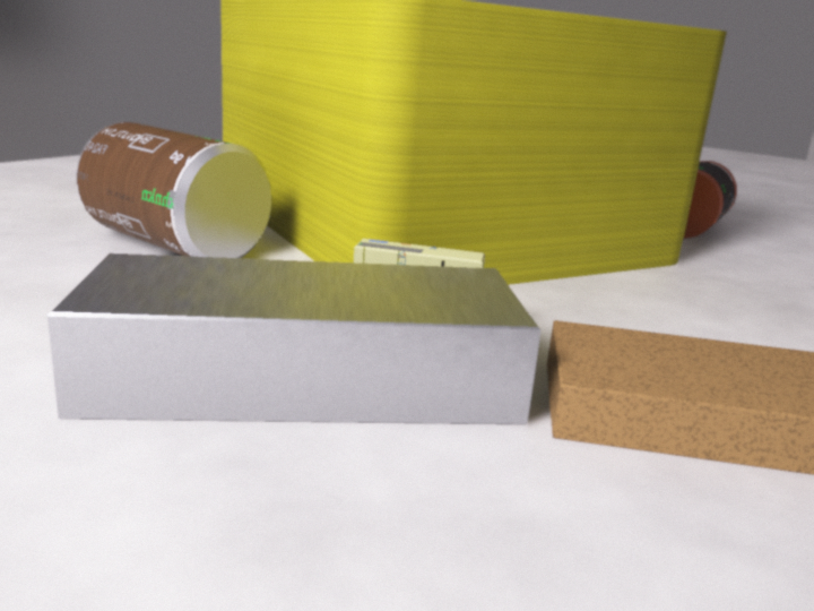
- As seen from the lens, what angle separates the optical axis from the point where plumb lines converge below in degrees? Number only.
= 70
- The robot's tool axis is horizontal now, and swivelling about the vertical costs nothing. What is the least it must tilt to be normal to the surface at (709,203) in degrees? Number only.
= 0
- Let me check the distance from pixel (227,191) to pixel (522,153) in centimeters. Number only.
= 17.6
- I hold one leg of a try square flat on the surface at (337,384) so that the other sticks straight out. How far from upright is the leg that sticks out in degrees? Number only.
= 90
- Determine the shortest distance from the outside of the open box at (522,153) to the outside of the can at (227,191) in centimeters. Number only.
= 2.1
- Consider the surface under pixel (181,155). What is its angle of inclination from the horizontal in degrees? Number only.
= 36
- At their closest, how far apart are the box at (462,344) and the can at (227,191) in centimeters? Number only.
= 9.5
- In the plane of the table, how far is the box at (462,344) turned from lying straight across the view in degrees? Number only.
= 6
